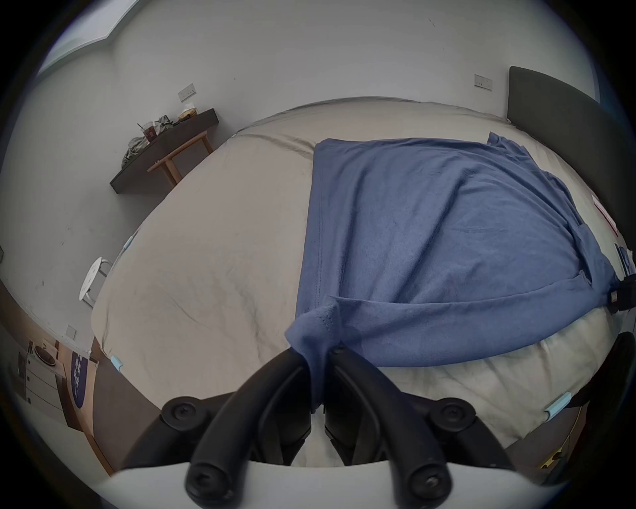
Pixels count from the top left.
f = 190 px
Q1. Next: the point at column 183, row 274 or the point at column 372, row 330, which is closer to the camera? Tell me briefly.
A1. The point at column 372, row 330 sits closer.

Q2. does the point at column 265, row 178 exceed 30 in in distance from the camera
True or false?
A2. False

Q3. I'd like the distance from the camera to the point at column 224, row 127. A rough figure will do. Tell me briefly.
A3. Roughly 46 in from the viewpoint.

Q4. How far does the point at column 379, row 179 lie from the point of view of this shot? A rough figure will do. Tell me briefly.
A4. Close to 11 in.

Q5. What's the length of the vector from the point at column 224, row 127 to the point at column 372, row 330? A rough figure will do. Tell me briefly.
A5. ~67 in

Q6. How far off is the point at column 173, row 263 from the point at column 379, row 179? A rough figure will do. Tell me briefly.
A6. It comes to 15 in.

